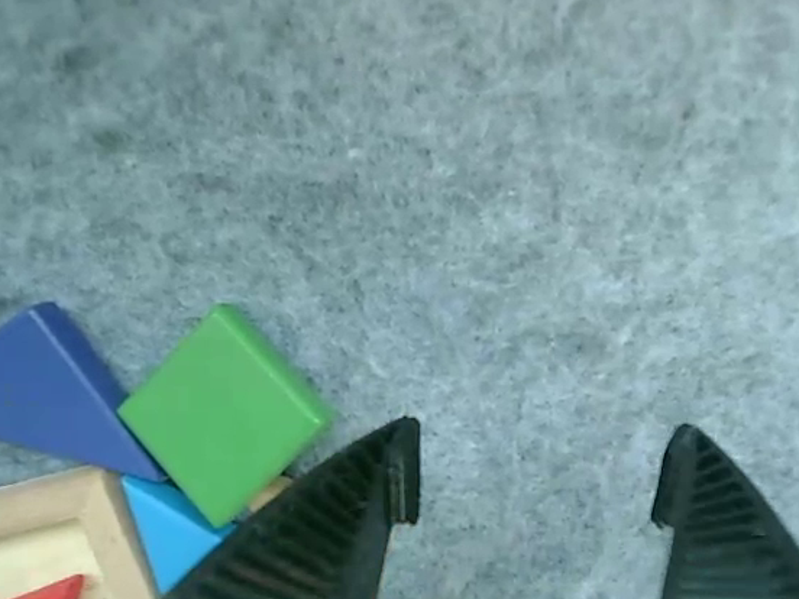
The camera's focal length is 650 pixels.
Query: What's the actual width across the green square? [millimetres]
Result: roughly 35 millimeters
